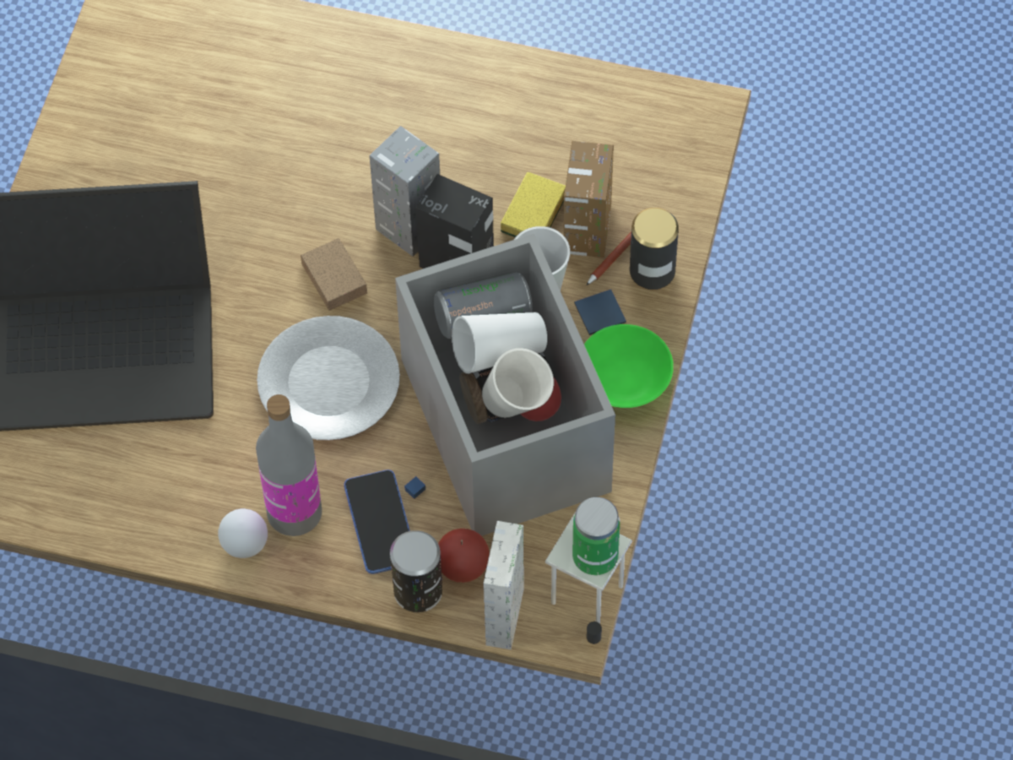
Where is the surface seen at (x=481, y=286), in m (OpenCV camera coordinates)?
(-0.034, -0.126, 4.142)

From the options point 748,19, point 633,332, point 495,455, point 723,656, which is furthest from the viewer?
point 748,19

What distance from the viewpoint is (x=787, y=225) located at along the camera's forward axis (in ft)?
16.978

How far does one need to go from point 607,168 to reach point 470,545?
0.582 metres

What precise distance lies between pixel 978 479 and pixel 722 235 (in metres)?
0.612

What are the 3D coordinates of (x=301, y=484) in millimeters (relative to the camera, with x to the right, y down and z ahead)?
(-271, 138, 4056)

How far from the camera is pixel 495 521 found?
415.0 centimetres

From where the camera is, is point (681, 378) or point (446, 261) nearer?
point (446, 261)

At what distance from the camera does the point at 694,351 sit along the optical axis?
5055mm

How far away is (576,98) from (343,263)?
45.2cm

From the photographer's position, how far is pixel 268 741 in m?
3.937

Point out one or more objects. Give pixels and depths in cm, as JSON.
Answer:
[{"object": "cap", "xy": [593, 632], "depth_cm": 406.8}, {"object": "cup", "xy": [495, 338], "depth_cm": 407.1}]

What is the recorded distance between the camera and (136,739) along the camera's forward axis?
405.0cm

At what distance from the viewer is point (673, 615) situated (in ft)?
15.811

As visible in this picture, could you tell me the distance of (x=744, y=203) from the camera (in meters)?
5.196

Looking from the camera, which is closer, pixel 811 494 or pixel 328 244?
pixel 328 244

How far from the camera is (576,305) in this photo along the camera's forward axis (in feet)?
14.258

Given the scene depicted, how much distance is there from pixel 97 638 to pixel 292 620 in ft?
1.007
